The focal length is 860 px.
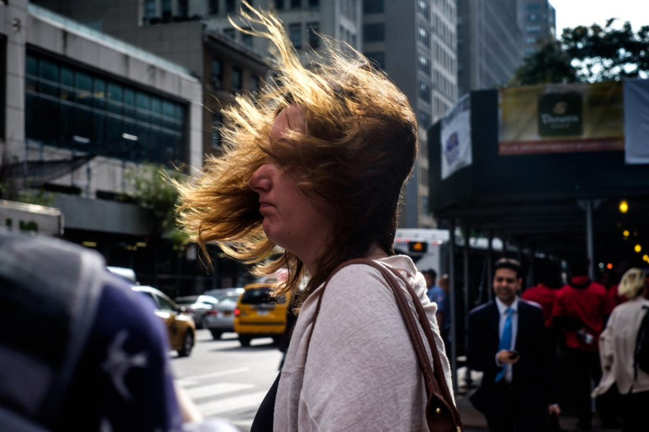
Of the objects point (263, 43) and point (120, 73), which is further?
point (263, 43)

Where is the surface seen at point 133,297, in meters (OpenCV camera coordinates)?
(-0.16, 0.07, 0.73)

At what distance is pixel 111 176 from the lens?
3706 cm

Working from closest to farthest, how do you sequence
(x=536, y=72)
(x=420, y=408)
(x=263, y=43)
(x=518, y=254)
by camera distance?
1. (x=420, y=408)
2. (x=518, y=254)
3. (x=536, y=72)
4. (x=263, y=43)

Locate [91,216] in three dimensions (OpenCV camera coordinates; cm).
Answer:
(-916, 2, 3394)

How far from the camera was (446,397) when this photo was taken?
1555mm

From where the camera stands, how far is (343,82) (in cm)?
189

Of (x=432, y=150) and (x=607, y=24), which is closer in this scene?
(x=432, y=150)

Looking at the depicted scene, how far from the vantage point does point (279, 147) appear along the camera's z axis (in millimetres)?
1819

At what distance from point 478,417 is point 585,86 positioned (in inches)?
165

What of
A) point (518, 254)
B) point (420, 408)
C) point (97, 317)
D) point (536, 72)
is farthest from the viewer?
point (536, 72)

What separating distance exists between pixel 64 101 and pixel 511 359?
102ft

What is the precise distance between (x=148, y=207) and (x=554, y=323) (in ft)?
95.8

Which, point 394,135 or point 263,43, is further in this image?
point 263,43

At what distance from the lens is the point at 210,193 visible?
2.17 meters

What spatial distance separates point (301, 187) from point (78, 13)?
55.0 m

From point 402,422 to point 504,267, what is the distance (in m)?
6.25

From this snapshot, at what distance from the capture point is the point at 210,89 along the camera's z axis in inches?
1826

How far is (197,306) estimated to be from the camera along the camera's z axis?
104ft

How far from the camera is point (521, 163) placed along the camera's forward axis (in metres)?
10.7

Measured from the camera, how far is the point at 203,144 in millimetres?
45531

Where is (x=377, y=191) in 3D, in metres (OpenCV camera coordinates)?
(0.11, -0.05, 1.85)

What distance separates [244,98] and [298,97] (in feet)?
1.46
